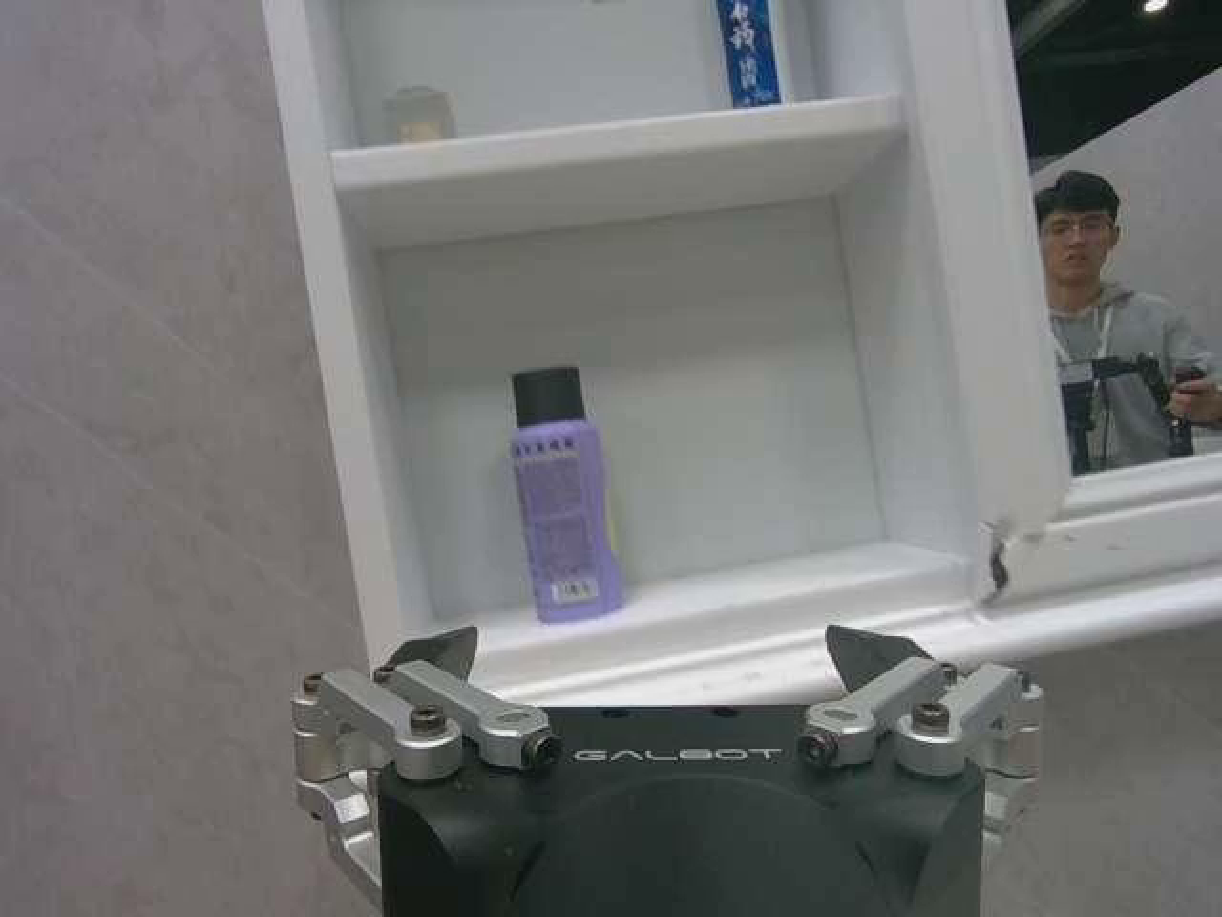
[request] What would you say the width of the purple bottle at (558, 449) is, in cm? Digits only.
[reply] 4.1
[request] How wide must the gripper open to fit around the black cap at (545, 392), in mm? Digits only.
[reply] 32
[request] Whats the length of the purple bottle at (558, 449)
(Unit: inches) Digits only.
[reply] 4.7
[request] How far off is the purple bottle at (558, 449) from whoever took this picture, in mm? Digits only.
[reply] 358
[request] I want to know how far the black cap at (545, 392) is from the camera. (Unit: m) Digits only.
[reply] 0.365
